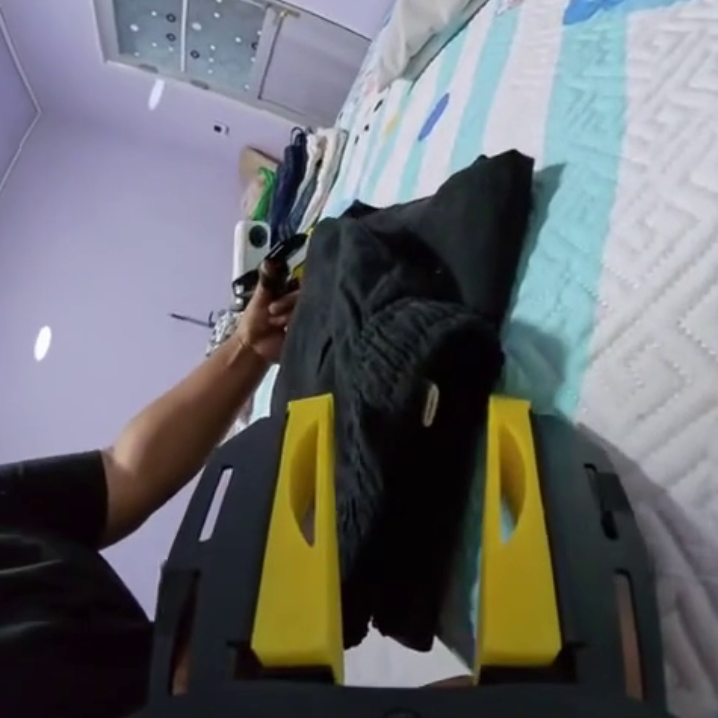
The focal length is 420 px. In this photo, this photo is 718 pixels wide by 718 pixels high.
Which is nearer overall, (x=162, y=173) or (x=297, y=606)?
(x=297, y=606)

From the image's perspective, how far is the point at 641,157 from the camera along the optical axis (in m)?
0.151

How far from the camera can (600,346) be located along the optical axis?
0.145 meters

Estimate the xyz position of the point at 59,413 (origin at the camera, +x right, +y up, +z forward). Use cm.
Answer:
(-223.5, -34.1, 274.9)

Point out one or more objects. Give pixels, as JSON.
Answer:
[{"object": "shorts", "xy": [408, 330]}]

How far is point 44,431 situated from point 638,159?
3604 millimetres

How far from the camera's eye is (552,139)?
0.729 feet

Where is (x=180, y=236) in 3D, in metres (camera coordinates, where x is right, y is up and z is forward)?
(-1.398, 0.963, 3.152)

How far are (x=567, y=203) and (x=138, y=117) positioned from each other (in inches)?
144.13

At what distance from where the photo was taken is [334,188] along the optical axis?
106.1 cm

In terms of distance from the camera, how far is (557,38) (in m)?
0.261

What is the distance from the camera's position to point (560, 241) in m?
0.188

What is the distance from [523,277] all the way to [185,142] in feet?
11.893

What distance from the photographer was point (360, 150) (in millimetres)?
910

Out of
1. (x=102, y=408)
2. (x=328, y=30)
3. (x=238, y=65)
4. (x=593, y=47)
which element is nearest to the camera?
(x=593, y=47)

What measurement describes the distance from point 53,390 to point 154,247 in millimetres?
1303

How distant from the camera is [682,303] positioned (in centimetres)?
11.6

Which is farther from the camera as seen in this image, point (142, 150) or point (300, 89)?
point (142, 150)
